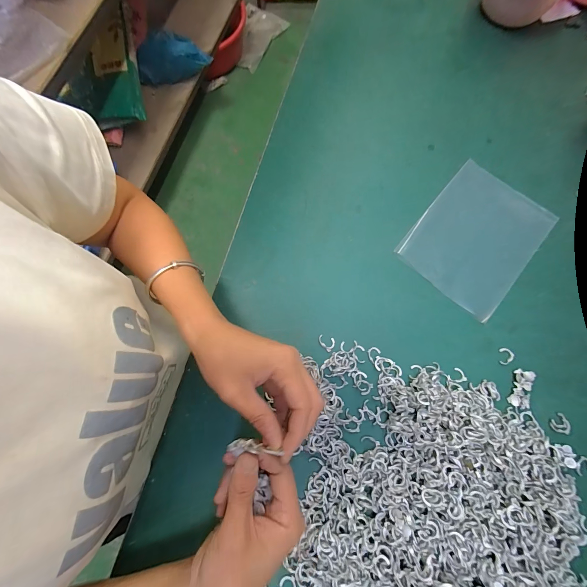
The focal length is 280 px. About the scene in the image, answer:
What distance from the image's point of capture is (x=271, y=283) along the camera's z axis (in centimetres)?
36.7

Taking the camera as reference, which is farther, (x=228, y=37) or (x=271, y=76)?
(x=271, y=76)

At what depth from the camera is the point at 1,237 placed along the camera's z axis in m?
0.153

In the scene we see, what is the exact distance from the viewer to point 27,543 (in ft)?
0.473

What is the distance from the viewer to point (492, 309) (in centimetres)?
36.0

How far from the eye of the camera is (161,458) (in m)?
0.316

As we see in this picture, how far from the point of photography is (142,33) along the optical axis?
1.114m

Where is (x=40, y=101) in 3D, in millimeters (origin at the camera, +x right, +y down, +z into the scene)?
(-184, -139, 202)

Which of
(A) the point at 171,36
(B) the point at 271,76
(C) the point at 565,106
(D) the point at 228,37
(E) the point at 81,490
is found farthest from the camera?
(B) the point at 271,76

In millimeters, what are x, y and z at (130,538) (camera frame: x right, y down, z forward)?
(-175, 262, 297)

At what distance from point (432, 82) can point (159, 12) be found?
1.423m

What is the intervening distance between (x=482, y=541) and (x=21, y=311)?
430mm

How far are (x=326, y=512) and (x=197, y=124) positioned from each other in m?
1.465

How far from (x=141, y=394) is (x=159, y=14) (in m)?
1.709

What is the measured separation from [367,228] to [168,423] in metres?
0.353

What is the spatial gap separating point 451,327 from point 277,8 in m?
1.789

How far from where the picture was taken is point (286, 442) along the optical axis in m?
0.200

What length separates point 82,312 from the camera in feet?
0.574

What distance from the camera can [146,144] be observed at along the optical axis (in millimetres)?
1003

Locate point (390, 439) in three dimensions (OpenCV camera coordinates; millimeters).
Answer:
(111, 169, 321)

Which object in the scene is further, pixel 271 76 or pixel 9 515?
pixel 271 76

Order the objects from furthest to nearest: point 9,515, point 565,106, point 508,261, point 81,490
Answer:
point 565,106, point 508,261, point 81,490, point 9,515

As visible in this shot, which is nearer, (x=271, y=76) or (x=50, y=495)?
(x=50, y=495)
